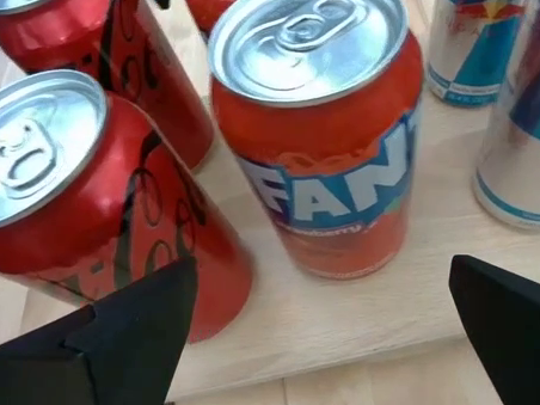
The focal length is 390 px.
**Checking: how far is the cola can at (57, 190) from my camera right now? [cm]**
9.9

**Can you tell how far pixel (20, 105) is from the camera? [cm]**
11.9

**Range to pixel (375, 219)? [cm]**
13.7

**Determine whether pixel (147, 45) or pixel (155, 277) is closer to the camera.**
pixel (155, 277)

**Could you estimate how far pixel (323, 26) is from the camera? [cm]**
10.7

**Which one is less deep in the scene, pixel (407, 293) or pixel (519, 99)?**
pixel (519, 99)

